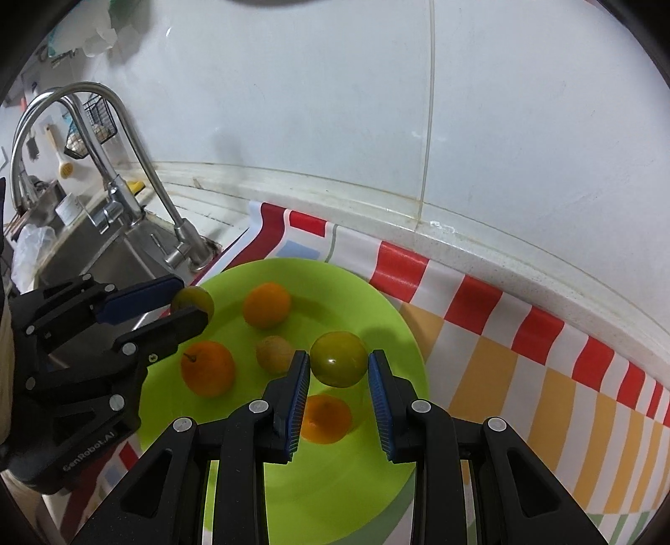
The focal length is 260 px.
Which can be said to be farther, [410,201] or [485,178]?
[410,201]

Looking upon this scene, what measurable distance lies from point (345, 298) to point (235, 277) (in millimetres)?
98

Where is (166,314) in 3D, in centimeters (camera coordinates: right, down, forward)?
(-13.7, 2.0, 17.1)

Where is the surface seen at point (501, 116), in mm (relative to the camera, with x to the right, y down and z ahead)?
(93, -98, 101)

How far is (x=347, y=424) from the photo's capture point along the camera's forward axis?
130 millimetres

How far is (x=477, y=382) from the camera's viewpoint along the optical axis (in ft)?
0.517

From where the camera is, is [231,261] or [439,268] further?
[231,261]

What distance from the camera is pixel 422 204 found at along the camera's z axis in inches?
7.24

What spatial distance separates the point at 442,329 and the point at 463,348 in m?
0.022

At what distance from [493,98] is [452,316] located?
160 millimetres

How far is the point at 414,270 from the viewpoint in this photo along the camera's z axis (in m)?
0.203

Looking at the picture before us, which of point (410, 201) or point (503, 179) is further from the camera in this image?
point (410, 201)

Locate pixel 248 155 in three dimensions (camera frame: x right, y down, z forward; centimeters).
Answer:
(-9.8, -14.3, 24.0)

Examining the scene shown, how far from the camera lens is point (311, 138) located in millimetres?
187

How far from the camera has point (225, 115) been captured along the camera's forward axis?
8.09 inches

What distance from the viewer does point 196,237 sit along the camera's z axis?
25.2 cm

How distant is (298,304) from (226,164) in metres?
0.208

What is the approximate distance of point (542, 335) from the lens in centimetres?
16.0

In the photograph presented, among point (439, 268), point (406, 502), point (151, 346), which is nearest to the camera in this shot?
point (151, 346)

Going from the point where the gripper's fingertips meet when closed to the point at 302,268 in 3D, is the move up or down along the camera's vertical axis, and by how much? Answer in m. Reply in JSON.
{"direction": "up", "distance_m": 0.052}

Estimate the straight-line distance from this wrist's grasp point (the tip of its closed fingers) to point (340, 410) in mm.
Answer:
31

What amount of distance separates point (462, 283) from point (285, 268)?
0.472 feet

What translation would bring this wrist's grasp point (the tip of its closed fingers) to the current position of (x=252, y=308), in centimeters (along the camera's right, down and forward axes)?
(-6.4, -2.2, 5.0)

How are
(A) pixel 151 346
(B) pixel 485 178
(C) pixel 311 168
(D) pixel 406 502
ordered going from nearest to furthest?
(A) pixel 151 346 < (D) pixel 406 502 < (B) pixel 485 178 < (C) pixel 311 168

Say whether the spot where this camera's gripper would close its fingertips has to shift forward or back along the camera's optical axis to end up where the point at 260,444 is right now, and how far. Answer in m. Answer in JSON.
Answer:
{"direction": "back", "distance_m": 0.064}

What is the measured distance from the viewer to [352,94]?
0.140 m

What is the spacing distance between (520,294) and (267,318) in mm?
196
